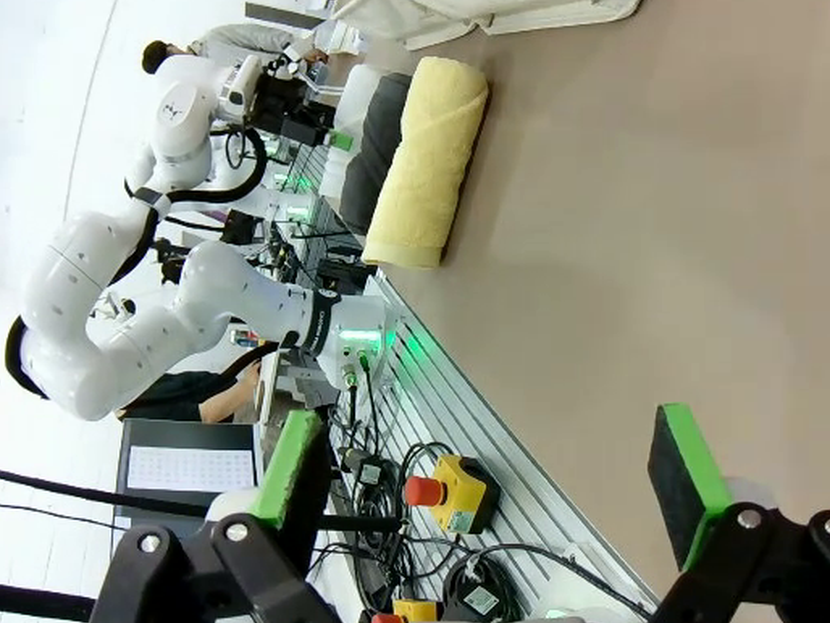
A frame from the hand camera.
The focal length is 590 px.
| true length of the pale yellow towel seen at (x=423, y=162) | 21.1 cm |
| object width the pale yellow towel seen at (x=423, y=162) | 7.3 cm |
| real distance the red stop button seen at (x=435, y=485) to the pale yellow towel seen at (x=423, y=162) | 38.1 cm |
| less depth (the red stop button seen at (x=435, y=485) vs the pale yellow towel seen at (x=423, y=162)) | the pale yellow towel |
